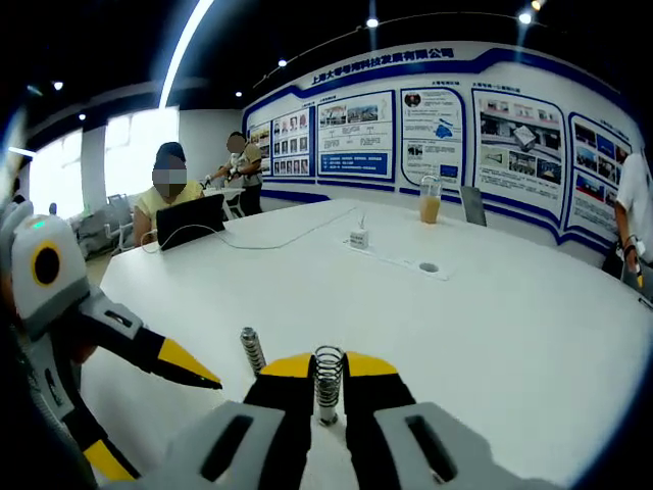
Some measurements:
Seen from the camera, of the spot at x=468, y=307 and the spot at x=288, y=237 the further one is the spot at x=288, y=237.
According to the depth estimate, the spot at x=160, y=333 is 0.203 m from the camera.
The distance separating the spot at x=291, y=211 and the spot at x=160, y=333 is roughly 0.717 m.
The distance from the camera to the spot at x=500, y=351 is 0.179 m.
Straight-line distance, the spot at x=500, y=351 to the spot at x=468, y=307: 0.097 m.
